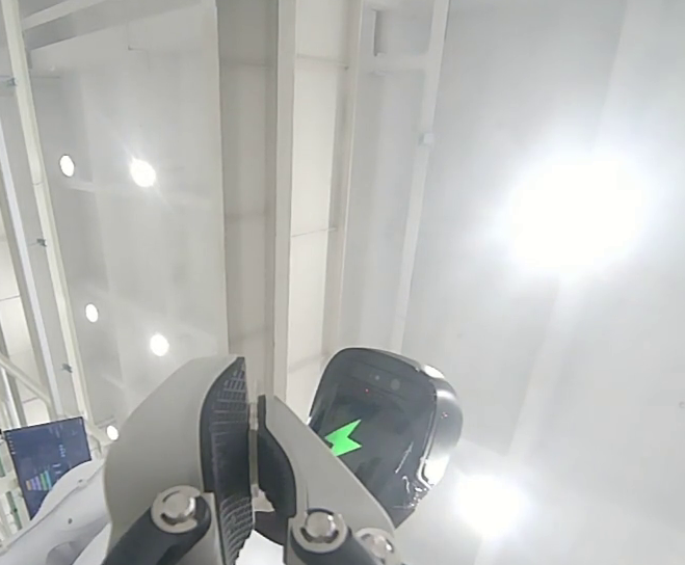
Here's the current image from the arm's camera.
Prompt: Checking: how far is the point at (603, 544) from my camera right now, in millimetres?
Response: Looks like 3749 mm.

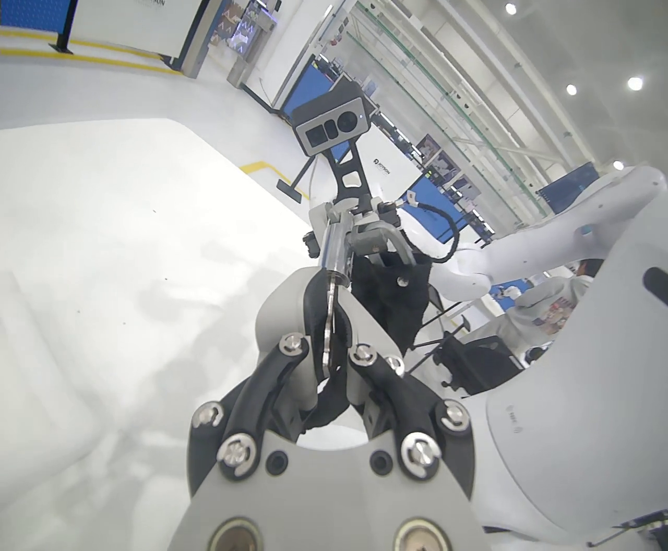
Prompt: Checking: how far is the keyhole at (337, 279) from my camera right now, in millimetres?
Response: Looks like 137 mm.

